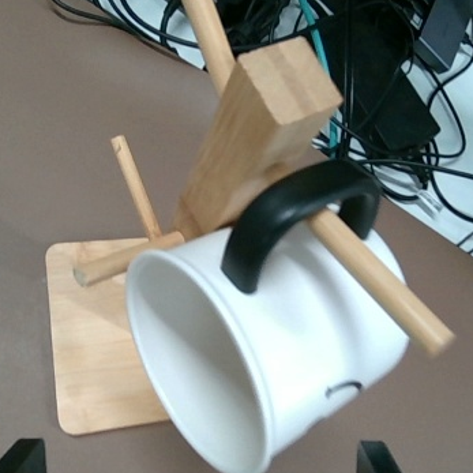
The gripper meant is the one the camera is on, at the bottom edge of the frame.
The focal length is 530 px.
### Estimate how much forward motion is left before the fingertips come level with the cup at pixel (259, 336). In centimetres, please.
1.4 centimetres

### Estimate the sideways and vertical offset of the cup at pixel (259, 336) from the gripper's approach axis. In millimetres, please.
Right by 19 millimetres and up by 40 millimetres

